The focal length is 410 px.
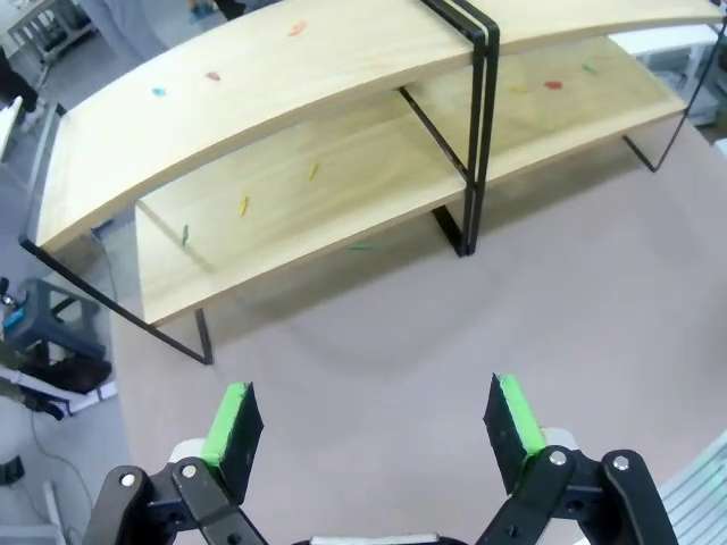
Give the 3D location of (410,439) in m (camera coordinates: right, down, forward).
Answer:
(0.059, 0.203, 0.491)

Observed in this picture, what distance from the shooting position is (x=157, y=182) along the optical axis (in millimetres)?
284

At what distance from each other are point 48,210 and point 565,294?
624 millimetres

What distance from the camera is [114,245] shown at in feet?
5.29

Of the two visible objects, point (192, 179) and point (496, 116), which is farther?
point (192, 179)

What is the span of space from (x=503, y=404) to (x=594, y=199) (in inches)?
23.34

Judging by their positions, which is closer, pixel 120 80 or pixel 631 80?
pixel 120 80

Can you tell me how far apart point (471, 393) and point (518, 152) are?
12.00 inches

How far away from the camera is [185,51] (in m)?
0.35

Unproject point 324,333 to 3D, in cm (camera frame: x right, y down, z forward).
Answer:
(-5.4, 7.6, 56.7)

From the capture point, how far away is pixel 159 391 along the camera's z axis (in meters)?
0.56

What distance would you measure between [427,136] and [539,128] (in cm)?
14.3

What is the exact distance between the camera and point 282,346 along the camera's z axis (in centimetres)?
56.8

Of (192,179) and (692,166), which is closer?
(192,179)

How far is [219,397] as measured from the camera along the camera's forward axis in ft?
1.80

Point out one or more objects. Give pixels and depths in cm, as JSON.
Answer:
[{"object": "shelves", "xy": [341, 68], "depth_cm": 29.3}]

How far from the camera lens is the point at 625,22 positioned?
28.7 centimetres

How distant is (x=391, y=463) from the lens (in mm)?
481
